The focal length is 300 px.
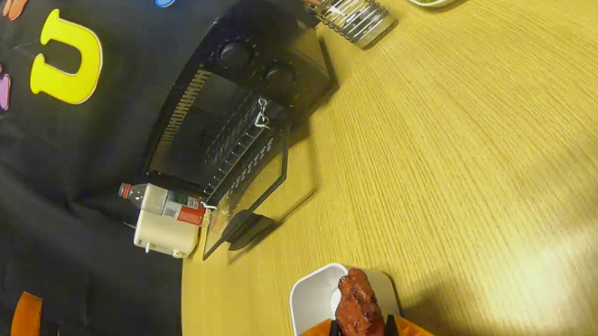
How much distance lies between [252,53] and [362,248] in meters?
0.274

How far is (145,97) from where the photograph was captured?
2.427 feet

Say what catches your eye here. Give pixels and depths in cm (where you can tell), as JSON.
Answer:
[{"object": "small white dish", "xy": [315, 303], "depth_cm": 20.3}, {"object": "wire holder", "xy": [352, 10]}]

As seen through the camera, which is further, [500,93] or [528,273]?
[500,93]

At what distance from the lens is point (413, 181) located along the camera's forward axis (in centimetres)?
20.6

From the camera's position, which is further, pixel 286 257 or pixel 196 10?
pixel 196 10

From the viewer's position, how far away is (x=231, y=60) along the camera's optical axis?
1.035ft

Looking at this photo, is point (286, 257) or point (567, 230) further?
point (286, 257)

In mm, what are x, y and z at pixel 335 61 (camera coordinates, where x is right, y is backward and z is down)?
(50, -423, -188)

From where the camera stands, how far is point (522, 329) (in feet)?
0.302

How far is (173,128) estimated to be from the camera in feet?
1.388

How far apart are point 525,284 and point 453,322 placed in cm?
5.1

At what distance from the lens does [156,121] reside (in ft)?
1.270

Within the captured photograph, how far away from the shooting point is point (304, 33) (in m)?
0.446

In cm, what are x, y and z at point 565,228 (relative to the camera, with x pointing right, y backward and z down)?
(13.4, -9.8, 3.1)

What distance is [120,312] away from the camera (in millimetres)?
978

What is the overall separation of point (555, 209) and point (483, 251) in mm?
52

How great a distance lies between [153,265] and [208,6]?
115.8 cm
